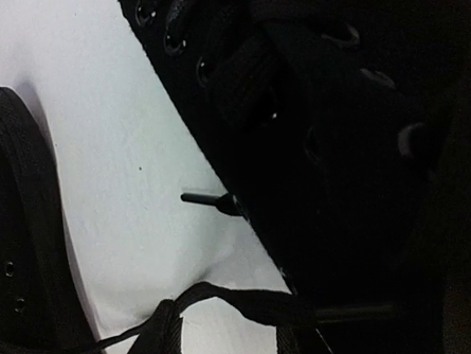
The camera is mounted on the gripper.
[request] What tool-frame translation puts the tip on the black shoe at (360, 116), in centimetres?
[reply] Shift 1.6 centimeters right, 6.8 centimeters up and 1.7 centimeters back.
